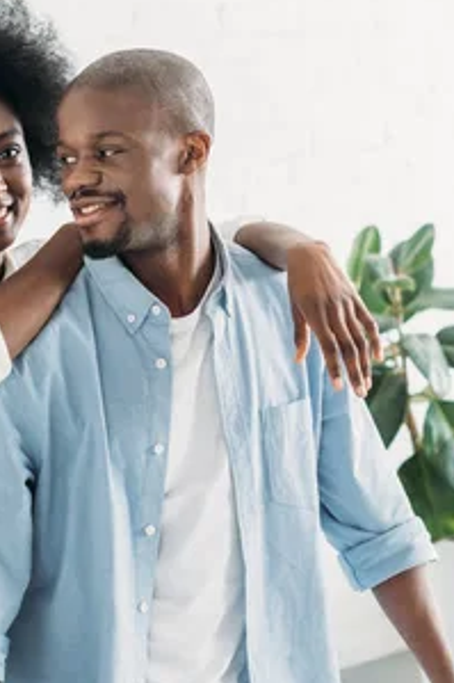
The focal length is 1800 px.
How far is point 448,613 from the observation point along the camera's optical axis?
12.6 feet

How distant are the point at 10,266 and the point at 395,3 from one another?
2.47 metres

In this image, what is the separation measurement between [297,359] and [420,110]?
2628 mm

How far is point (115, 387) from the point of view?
1689 millimetres

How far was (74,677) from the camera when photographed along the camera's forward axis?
166 centimetres

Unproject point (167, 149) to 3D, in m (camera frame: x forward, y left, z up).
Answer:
(1.68, 0.06, 0.18)

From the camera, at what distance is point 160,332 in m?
1.72

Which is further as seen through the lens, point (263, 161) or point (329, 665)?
point (263, 161)

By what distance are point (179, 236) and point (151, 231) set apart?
0.08 m

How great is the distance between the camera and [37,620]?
1672mm

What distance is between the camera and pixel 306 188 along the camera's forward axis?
4.09m

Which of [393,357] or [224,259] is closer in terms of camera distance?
[224,259]

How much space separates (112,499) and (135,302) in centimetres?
20

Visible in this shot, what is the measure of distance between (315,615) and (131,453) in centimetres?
27

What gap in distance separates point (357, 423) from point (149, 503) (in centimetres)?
30

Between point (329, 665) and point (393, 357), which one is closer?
point (329, 665)

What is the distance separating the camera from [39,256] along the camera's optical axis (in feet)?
5.75

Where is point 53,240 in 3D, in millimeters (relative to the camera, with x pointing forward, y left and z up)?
(1773, 171, 99)

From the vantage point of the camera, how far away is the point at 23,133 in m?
2.00

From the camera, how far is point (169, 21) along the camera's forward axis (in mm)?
3833

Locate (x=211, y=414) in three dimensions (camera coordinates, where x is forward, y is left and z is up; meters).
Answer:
(1.73, 0.02, -0.07)
